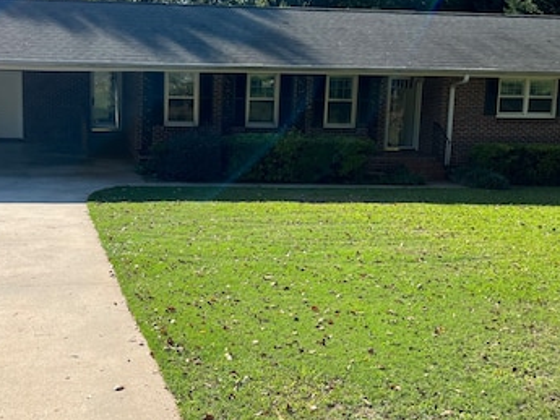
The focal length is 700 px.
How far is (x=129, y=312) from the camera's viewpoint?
19.4 ft

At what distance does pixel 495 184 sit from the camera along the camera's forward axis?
14833mm

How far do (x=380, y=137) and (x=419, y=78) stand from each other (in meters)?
1.94

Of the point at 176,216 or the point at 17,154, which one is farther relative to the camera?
the point at 17,154

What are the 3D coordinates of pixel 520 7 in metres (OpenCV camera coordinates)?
(9.43, -8.04, 28.31)

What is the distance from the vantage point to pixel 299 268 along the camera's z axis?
7.62m

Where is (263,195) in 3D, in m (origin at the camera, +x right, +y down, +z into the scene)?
(-0.31, -0.27, 12.76)

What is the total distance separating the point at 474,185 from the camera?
15.1 metres

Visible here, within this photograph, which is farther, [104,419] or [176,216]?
[176,216]

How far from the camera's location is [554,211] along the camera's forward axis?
40.6 feet

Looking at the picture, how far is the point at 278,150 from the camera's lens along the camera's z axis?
14456 millimetres

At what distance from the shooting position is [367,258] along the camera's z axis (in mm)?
8218

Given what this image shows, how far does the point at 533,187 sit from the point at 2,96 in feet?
45.7

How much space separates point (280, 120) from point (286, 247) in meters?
7.96

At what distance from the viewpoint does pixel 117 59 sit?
1439 centimetres

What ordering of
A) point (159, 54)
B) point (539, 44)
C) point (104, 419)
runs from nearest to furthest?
point (104, 419), point (159, 54), point (539, 44)

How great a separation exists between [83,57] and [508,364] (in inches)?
452

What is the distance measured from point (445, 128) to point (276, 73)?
13.7 ft

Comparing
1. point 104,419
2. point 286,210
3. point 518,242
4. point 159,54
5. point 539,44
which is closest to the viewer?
point 104,419

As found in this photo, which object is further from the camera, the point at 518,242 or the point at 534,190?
the point at 534,190

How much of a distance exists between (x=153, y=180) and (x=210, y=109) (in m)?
2.62

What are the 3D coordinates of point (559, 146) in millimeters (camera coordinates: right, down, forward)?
(6097, -1410, 15954)

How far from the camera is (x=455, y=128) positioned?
54.0 feet
